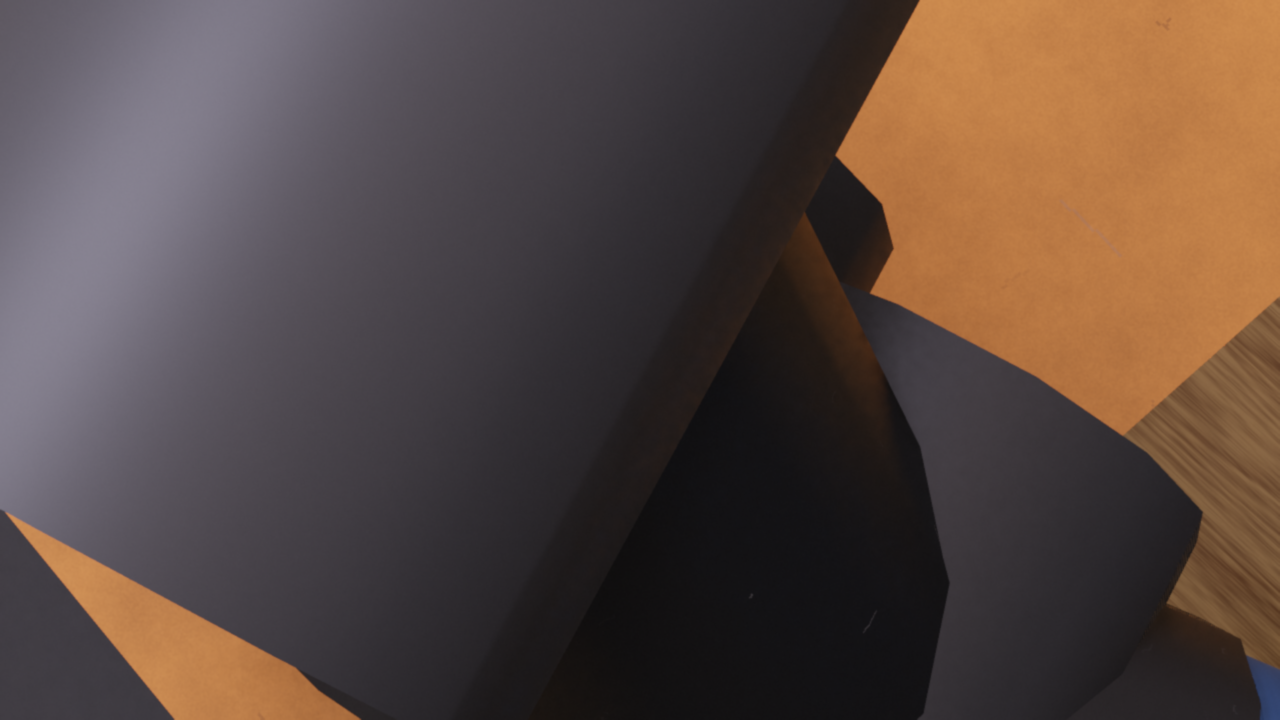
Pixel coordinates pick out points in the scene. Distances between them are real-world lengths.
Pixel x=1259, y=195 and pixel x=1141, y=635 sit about 0.209 m from each other.
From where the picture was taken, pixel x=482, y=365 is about 0.202 m away.
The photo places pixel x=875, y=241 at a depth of 0.395 m.
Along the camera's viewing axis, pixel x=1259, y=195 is 0.531 m out.
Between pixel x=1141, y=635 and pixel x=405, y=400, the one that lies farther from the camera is pixel x=1141, y=635.
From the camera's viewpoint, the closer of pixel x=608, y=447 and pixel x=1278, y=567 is pixel x=608, y=447.
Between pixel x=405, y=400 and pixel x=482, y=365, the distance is 0.009 m.
